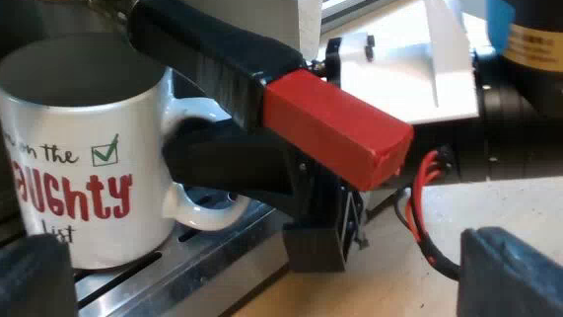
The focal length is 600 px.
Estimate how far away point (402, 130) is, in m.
0.178
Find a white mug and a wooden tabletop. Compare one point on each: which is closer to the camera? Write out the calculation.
White mug: pixel (80, 157), depth ≈ 27.0 cm
Wooden tabletop: pixel (376, 305), depth ≈ 36.4 cm
Depths: 27.0 < 36.4
Answer: white mug
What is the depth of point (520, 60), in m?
0.232
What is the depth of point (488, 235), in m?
0.109
